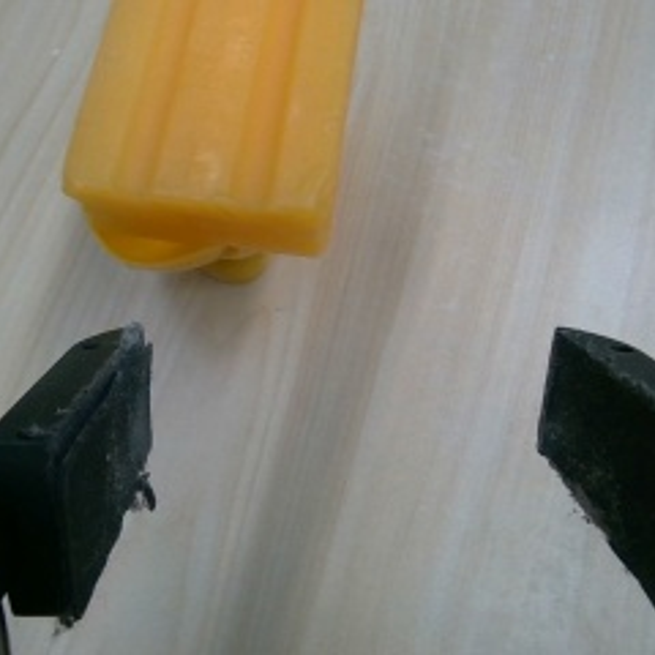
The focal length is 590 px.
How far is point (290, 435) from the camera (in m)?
0.216
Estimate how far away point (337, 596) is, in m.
0.200
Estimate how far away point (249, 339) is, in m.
0.227
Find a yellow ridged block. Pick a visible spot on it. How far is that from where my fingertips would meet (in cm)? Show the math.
Where the fingertips would meet: pixel (345, 367), depth ≈ 11.4 cm
Yellow ridged block: pixel (203, 156), depth ≈ 15.1 cm
Ahead = object depth - fingertip depth = 15.1 - 11.4 = 3.7 cm
Right of the fingertips ≈ -3.3 cm
Down from the fingertips ≈ -5.1 cm
Distance = sqrt(ahead^2 + right^2 + down^2) = sqrt(3.7^2 + (-3.3)^2 + (-5.1)^2) = 7.1 cm
